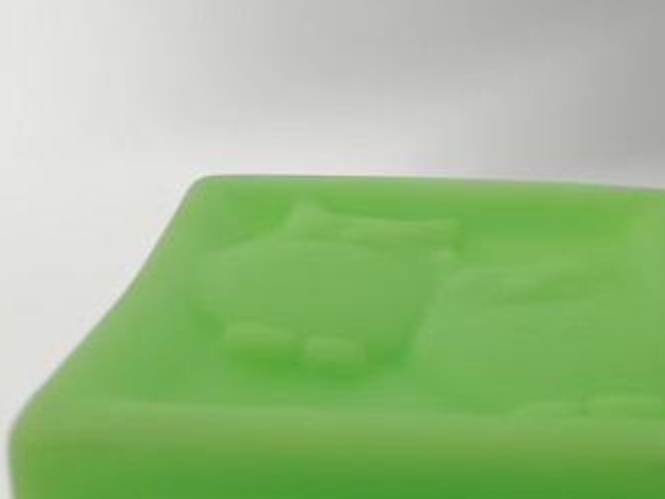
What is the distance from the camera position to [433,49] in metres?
0.221

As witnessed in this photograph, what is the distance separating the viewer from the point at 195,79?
9.02 inches

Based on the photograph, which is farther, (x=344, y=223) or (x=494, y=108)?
(x=494, y=108)

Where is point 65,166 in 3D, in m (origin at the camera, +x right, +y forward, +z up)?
(-0.060, 0.240, 0.019)

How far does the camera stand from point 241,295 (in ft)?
0.284

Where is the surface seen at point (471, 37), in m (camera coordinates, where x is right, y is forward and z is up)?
(0.030, 0.219, 0.046)

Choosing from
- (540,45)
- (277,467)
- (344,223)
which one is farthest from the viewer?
(540,45)

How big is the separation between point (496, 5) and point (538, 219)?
0.127 metres

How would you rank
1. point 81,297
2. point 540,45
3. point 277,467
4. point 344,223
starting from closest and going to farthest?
1. point 277,467
2. point 344,223
3. point 540,45
4. point 81,297

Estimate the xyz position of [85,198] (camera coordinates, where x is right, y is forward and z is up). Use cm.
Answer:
(-5.6, 24.2, 1.2)

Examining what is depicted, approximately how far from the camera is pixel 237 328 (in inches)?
3.28

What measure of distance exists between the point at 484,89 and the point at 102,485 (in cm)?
16.4

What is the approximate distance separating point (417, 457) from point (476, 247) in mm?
29

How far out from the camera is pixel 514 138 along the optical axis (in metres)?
0.225

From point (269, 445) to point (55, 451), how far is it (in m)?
0.015

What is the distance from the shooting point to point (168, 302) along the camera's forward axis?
8.7cm

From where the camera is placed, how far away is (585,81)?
0.720 ft

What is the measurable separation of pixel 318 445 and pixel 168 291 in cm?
2.3

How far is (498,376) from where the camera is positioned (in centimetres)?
7.8

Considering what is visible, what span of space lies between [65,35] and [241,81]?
3.9cm

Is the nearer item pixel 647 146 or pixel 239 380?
pixel 239 380

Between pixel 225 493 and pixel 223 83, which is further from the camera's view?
pixel 223 83

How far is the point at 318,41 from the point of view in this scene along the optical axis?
0.223 m
